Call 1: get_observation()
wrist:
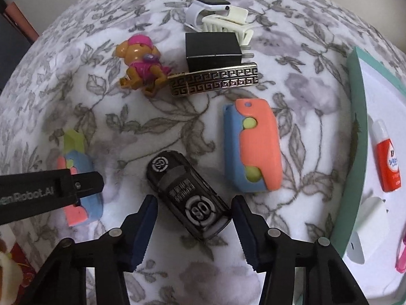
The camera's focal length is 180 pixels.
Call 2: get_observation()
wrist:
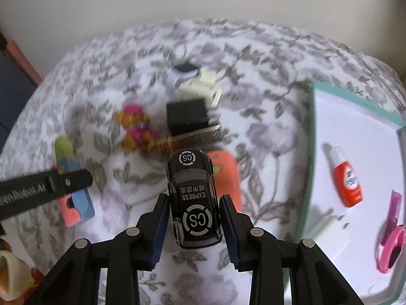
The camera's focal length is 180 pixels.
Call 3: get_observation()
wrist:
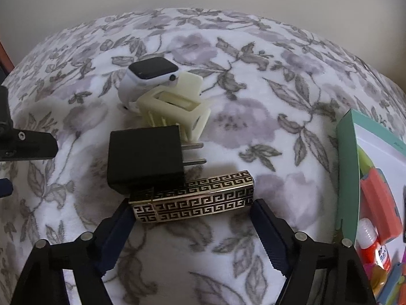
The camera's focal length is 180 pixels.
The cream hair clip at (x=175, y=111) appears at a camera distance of 12.3 centimeters.
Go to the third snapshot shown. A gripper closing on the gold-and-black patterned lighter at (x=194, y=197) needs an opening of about 2.4 centimeters.
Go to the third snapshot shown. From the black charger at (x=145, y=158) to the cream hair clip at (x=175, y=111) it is 4.0 centimeters.
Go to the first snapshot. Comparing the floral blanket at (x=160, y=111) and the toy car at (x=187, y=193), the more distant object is the floral blanket.
